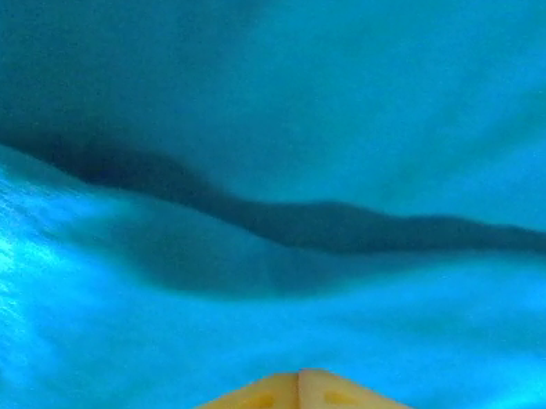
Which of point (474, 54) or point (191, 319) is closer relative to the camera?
point (191, 319)

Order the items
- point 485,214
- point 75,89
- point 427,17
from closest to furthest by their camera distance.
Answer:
point 75,89, point 427,17, point 485,214

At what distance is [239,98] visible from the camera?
12.0 centimetres

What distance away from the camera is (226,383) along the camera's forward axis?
0.129m

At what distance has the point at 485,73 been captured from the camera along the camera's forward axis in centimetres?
14.3

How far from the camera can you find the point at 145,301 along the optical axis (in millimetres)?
115

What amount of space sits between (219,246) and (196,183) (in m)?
0.016

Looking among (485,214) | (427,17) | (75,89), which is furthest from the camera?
(485,214)

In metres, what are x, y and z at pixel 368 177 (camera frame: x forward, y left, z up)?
(0.138, -0.025, 0.007)

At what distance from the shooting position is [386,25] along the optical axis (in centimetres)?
12.8

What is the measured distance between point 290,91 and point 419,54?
0.036 meters

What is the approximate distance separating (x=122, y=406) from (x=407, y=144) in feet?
0.310

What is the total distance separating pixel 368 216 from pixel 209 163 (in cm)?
4.6

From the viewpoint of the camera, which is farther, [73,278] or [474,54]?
[474,54]

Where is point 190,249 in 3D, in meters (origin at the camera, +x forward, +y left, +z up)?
(0.114, 0.017, -0.009)

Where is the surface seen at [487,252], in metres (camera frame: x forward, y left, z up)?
(0.154, -0.062, -0.014)

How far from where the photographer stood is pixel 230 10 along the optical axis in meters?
0.113

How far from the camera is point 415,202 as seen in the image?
0.144 metres

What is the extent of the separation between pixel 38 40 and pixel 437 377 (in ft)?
0.423

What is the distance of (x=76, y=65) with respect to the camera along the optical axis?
10.8cm

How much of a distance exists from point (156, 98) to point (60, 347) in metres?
0.058

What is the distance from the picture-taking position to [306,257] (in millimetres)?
131
